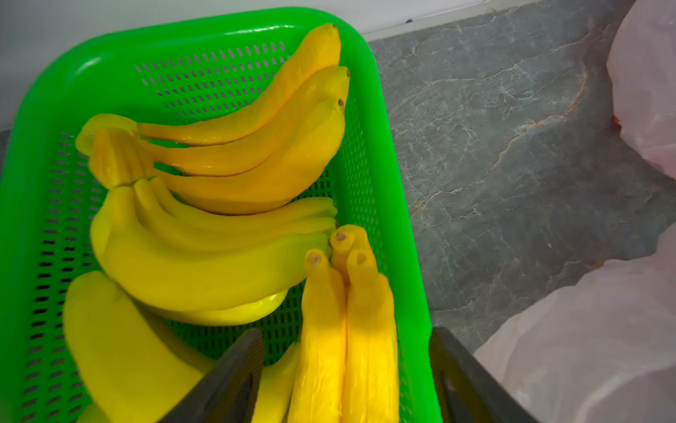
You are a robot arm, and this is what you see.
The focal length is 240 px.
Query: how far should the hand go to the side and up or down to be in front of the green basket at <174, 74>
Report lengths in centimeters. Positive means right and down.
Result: (-14.5, -9.3)
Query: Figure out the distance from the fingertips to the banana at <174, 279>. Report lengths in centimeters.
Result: 11.7
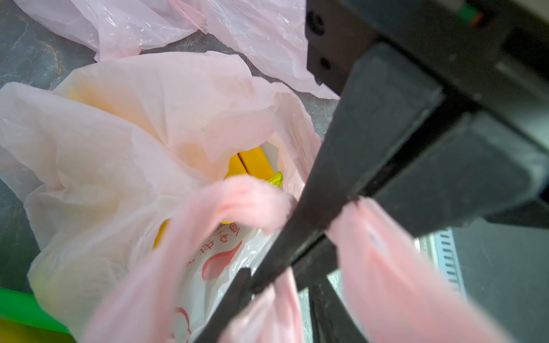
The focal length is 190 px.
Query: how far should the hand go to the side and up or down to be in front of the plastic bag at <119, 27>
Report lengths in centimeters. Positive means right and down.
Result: (-22.0, -13.2)
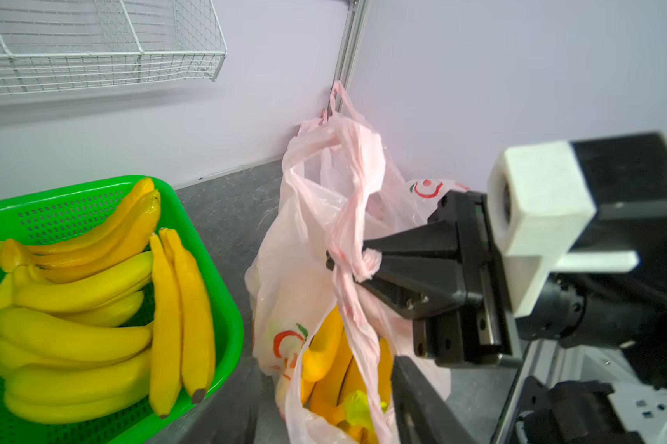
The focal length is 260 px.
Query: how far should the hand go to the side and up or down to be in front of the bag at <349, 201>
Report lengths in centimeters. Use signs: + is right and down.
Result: (1.5, -3.8)
